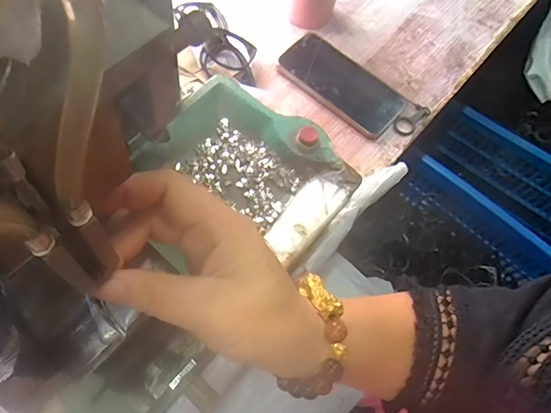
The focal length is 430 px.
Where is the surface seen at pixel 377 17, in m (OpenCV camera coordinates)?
(0.139, -0.264, 0.616)

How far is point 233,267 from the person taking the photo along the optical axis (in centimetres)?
20.6

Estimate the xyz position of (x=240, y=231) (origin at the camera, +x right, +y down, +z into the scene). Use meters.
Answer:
(-0.018, 0.012, 0.210)

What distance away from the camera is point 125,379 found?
0.32 metres

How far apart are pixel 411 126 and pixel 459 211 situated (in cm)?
51.5

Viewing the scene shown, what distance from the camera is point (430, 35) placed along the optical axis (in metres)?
0.61

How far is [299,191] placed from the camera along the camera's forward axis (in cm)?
41.4

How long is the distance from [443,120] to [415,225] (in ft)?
0.96

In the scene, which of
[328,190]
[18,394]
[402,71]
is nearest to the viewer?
[18,394]

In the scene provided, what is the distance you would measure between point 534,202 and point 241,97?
93.2 centimetres

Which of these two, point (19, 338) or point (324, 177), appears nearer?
point (19, 338)

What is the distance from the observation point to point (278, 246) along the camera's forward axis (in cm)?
38.0

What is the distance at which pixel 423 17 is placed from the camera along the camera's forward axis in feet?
2.05

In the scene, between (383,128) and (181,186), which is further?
(383,128)

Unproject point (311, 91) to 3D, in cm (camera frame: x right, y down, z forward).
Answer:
(4.2, -14.3, 53.9)

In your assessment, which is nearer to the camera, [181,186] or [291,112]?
[181,186]

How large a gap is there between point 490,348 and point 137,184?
0.24 m

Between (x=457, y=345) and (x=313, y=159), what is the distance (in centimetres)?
20.6

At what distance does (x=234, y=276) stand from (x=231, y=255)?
0.01m

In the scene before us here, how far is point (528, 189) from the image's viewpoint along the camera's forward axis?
108.7 cm

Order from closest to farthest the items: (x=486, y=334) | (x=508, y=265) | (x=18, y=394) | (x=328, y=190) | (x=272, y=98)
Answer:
1. (x=18, y=394)
2. (x=486, y=334)
3. (x=328, y=190)
4. (x=272, y=98)
5. (x=508, y=265)

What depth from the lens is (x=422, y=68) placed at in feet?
1.92

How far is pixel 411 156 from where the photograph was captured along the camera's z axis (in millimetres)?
946
